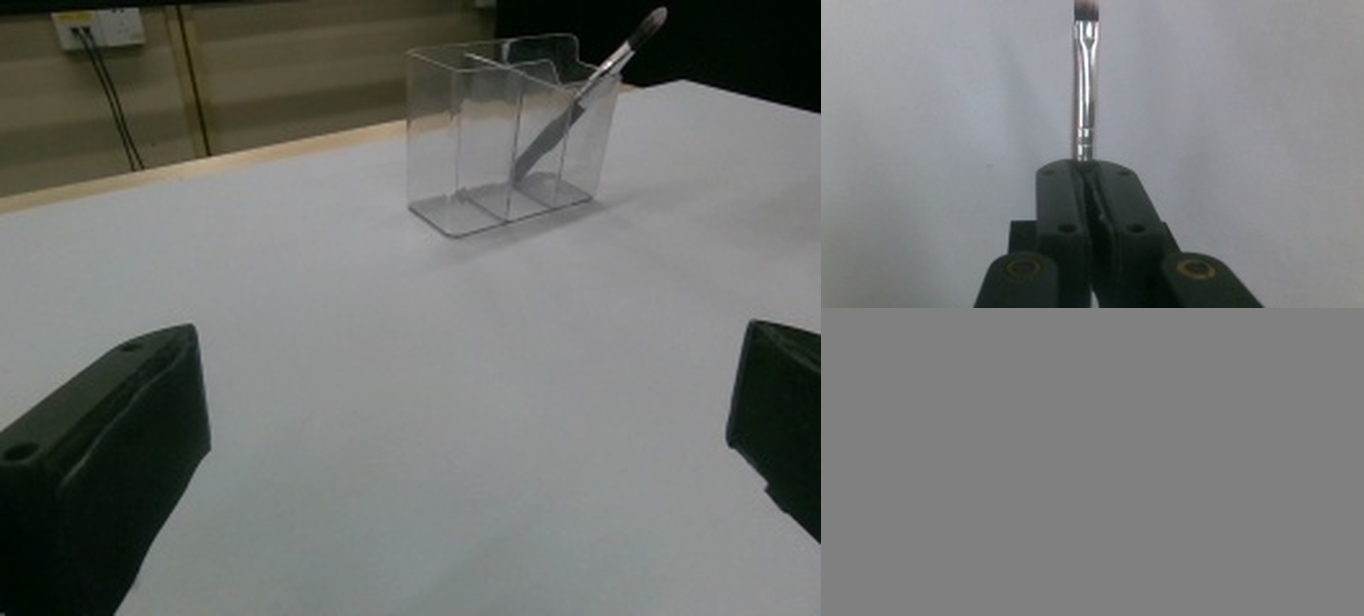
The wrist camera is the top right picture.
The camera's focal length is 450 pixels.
Measured from the camera, the spot at pixel (829, 239) is one hundred forty-one millimetres away.
Measured from the camera, the spot at pixel (1103, 27) is one hundred fifty-six millimetres away.
Measured from the camera, the spot at pixel (1273, 210) is one hundred fifty-six millimetres away.
Measured from the camera, the spot at pixel (838, 292) is one hundred thirty-nine millimetres away.
